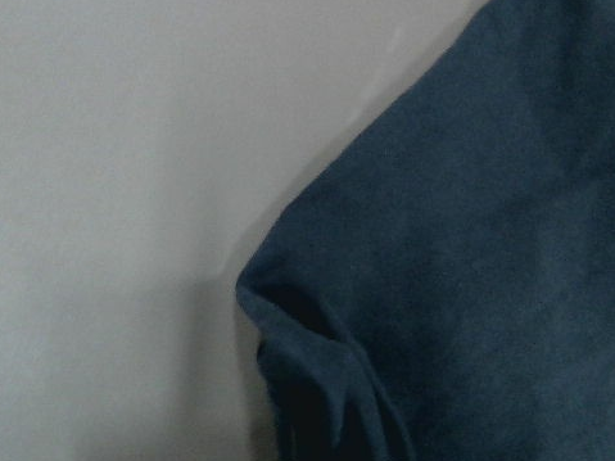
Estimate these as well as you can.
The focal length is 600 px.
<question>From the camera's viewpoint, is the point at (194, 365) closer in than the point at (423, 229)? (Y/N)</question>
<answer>Y</answer>
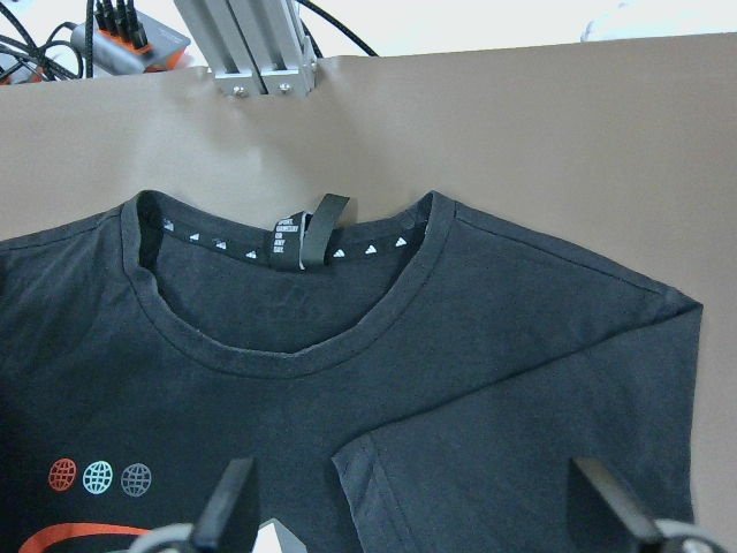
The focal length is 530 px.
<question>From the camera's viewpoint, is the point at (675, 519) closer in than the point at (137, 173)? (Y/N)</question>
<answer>Y</answer>
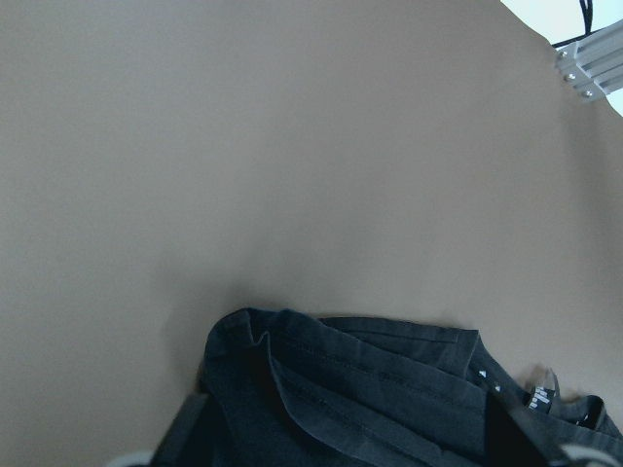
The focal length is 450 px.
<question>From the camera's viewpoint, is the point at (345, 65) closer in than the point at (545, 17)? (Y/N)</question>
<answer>Y</answer>
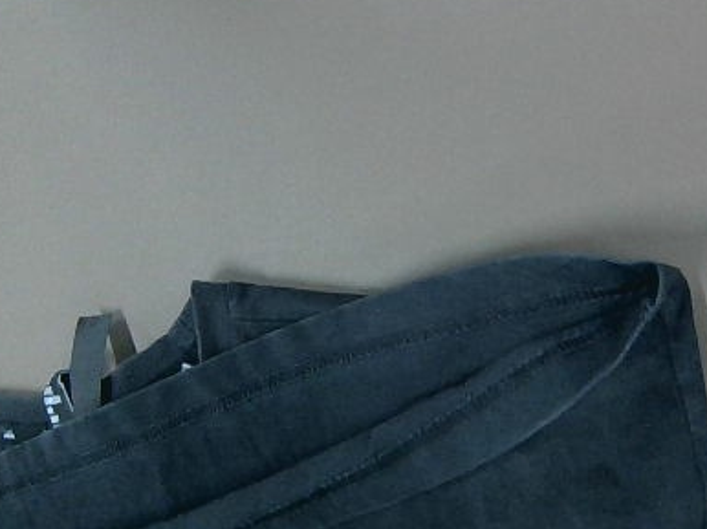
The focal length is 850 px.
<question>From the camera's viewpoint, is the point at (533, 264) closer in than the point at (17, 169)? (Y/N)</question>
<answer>Y</answer>
